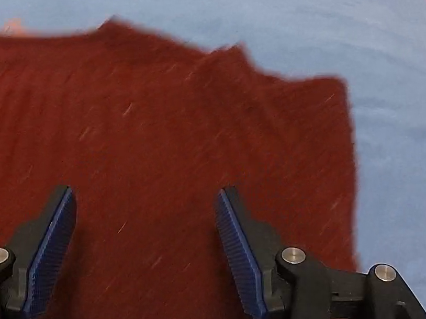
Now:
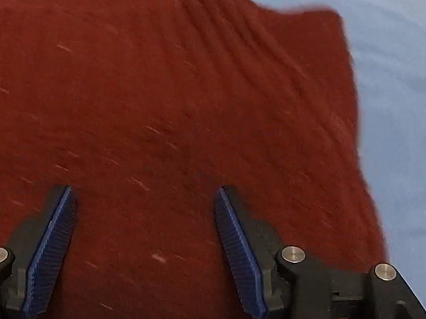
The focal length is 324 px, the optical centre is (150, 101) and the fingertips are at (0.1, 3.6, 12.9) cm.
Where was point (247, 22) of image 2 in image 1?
[255, 94]
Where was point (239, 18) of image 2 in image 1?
[248, 91]
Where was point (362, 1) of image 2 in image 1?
[367, 48]
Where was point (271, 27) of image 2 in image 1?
[278, 96]
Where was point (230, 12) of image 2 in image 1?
[235, 88]
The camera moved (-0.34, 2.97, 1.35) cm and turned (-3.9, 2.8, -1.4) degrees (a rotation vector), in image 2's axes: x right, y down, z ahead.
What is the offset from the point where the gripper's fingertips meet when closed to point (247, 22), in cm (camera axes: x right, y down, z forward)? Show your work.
In image 1: (255, 94)
Lens distortion: too large to triangulate
Estimated depth ≈ 16.8 cm
Right of the camera ≈ 5.3 cm
Down from the camera ≈ -4.4 cm
From the fingertips = (right, down, depth) - fingertips = (5.3, -4.4, 16.8) - (0.1, 3.6, 12.9) = (5.2, -8.0, 3.9) cm
Would the fingertips close on that exact spot? no
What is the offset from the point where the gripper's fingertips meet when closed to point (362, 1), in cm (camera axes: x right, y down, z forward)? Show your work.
In image 1: (367, 48)
Lens distortion: too large to triangulate
Estimated depth ≈ 23.6 cm
Right of the camera ≈ 19.1 cm
Down from the camera ≈ -9.0 cm
From the fingertips = (right, down, depth) - fingertips = (19.1, -9.0, 23.6) - (0.1, 3.6, 12.9) = (19.0, -12.6, 10.7) cm
Would the fingertips close on that exact spot? no
